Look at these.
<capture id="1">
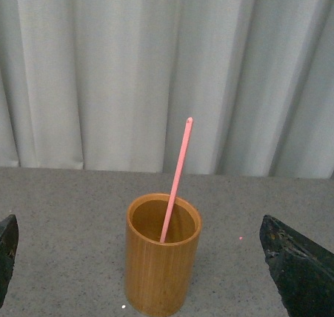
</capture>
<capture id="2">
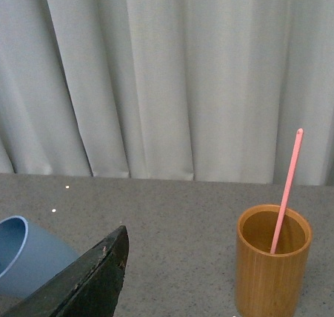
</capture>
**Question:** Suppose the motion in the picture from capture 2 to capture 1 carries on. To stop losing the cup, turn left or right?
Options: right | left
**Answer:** left

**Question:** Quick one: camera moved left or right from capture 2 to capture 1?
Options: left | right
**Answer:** right

